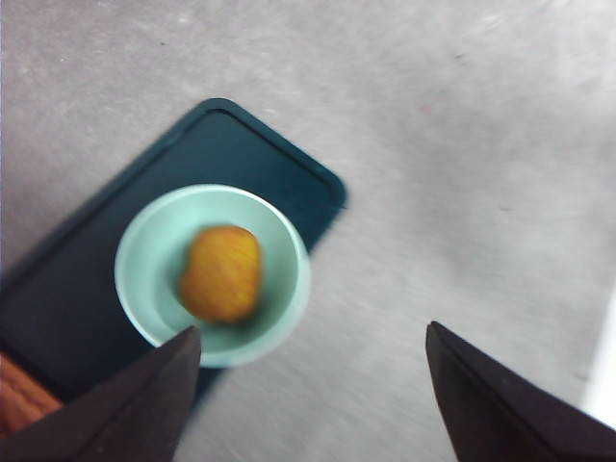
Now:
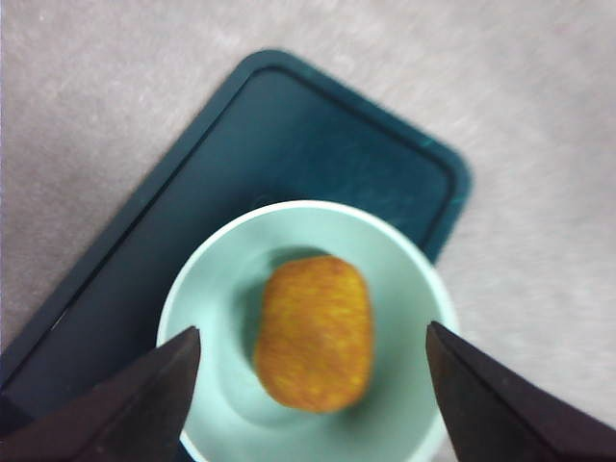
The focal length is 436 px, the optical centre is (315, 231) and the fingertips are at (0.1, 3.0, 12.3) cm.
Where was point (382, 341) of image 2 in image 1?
[267, 282]
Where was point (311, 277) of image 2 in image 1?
[223, 236]
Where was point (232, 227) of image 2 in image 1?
[174, 199]
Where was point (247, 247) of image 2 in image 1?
[185, 217]
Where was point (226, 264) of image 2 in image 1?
[170, 225]
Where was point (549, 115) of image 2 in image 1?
[408, 162]
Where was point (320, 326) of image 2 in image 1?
[224, 263]
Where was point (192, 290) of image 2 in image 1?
[143, 239]
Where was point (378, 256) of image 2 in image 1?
[270, 230]
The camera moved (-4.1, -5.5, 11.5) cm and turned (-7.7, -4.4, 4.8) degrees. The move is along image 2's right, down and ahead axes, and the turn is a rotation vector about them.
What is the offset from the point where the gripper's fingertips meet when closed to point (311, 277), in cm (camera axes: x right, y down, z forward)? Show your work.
Same point in image 1: (223, 236)
Lens distortion: small
With the camera's turn undone = (223, 236) rotated by (7.7, 4.4, -4.8) degrees = (255, 184)
Shift in y = 184 − 277 = -93 px
Pixels from centre = 184 − 231 = -47 px
Depth = (focal length × move down − pixels from centre × move ahead) / shift = (436 × (-5.5) − (-47) × 11.5) / (-93) = (-2398 − (-540.5)) / (-93) = -1857.5 / (-93) = 20.0 cm
Right of the camera = (x − centre x) × depth / focal length = (311 − 315) × 20.0 / 436 = -0.2 cm
Down from the camera = (y − centre y) × depth / focal length = (277 − 231) × 20.0 / 436 = 2.1 cm
From the fingertips = (right, down, depth) − fingertips = (-0.2, 2.1, 20.0) − (0.1, 3.0, 12.3) = (-0.3, -0.9, 7.7) cm
Between the fingers? no
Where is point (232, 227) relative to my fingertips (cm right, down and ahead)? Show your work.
Same point in image 1: (174, 199)
Lens distortion: small
With the camera's turn undone = (174, 199) rotated by (7.7, 4.4, -4.8) degrees = (203, 151)
Shift in y = 151 − 227 = -76 px
Pixels from centre = 151 − 231 = -80 px
Depth = (focal length × move down − pixels from centre × move ahead) / shift = (436 × (-5.5) − (-80) × 11.5) / (-76) = (-2398 − (-920)) / (-76) = -1478 / (-76) = 19.4 cm
Right of the camera = (x − centre x) × depth / focal length = (232 − 315) × 19.4 / 436 = -3.7 cm
Down from the camera = (y − centre y) × depth / focal length = (227 − 231) × 19.4 / 436 = -0.2 cm
From the fingertips = (right, down, depth) − fingertips = (-3.7, -0.2, 19.4) − (0.1, 3.0, 12.3) = (-3.8, -3.2, 7.1) cm
Between the fingers? no
